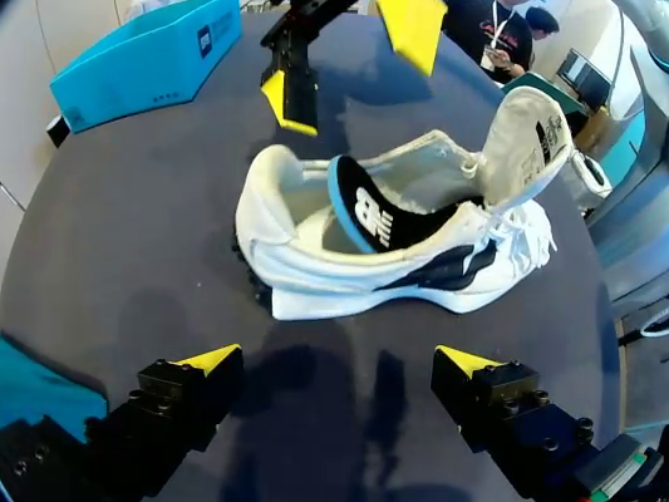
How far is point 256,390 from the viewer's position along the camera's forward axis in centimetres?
17.3

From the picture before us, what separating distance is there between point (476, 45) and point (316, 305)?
4.450 feet

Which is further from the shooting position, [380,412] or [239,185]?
[239,185]

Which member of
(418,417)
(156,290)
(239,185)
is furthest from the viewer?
(239,185)

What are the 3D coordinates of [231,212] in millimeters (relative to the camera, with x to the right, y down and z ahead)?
(-98, -36, 239)

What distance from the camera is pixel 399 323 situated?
0.679 feet

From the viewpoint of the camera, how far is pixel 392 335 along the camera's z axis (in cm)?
20.2

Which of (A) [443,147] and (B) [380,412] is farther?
(B) [380,412]

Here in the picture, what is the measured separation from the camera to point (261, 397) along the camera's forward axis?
0.171 meters

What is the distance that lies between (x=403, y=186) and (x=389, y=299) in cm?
9.3

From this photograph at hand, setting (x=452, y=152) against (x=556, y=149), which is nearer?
(x=556, y=149)

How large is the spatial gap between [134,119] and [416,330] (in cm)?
49.5

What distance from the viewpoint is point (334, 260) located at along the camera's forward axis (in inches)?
5.23

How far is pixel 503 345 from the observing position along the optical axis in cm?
20.2

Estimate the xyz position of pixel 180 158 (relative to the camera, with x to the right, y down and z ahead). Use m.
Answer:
(-0.186, -0.110, 0.266)

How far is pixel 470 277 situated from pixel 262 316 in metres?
0.161

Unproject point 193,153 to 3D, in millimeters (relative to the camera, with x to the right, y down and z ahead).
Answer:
(-169, -116, 271)

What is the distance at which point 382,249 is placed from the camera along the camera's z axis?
0.463ft

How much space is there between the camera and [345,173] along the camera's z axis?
13.8 cm

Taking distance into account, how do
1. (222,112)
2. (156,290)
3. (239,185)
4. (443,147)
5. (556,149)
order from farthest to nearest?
1. (222,112)
2. (239,185)
3. (156,290)
4. (443,147)
5. (556,149)

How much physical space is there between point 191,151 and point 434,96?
1.298 ft

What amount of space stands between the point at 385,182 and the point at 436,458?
22.2 cm

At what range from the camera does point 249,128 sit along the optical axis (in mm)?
296
